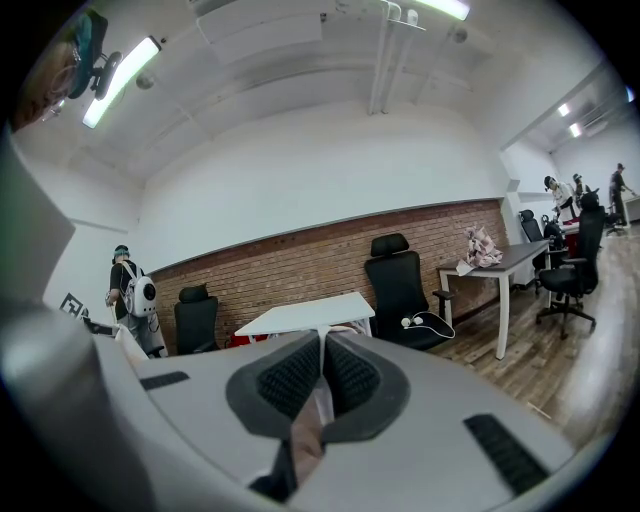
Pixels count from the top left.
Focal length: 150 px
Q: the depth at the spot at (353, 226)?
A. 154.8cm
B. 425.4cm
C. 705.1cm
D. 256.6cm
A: A.
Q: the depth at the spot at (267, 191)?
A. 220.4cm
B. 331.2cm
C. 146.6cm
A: C.
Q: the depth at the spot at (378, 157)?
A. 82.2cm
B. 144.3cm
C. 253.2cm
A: B.
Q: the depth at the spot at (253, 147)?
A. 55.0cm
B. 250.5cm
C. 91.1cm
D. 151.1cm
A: D.
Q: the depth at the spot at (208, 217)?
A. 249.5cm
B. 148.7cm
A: B.
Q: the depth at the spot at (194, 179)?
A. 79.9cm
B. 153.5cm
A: B.
